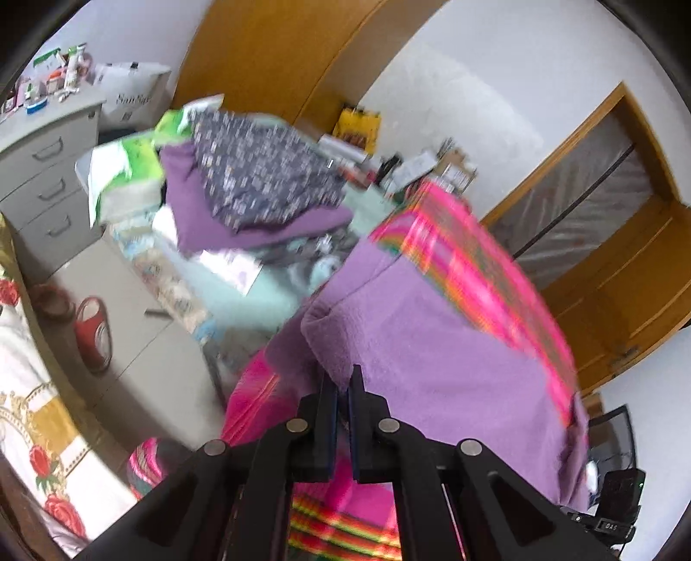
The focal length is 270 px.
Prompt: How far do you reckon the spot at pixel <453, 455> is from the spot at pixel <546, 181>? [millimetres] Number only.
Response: 1875

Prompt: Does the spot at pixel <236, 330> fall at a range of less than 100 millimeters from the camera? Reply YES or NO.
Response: NO.

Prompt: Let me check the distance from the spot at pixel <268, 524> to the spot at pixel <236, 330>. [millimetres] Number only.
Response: 231

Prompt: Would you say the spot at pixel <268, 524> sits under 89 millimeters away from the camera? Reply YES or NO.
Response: YES.

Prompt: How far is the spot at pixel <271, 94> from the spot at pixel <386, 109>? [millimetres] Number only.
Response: 683

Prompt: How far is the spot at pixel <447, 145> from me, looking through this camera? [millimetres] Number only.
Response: 1094

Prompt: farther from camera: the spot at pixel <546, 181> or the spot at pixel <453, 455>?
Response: spot at pixel <546, 181>

